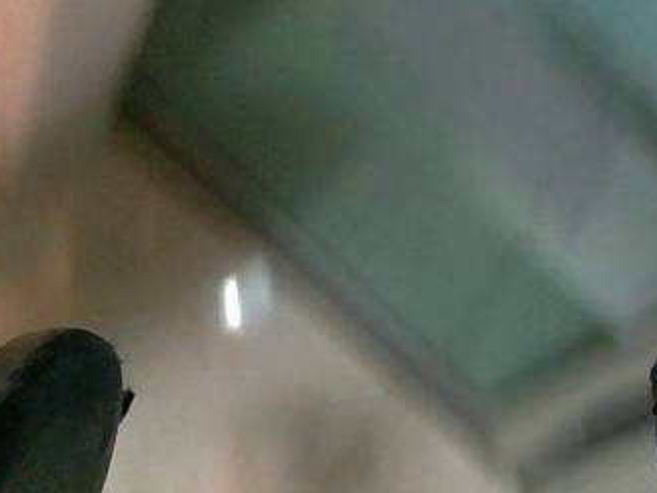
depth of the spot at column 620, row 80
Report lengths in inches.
37.1

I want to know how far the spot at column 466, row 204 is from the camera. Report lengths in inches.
42.0

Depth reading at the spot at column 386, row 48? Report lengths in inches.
39.8

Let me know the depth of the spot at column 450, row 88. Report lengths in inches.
39.6

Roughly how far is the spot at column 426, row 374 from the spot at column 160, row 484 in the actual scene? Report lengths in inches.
14.3

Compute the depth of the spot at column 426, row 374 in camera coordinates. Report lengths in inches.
39.2

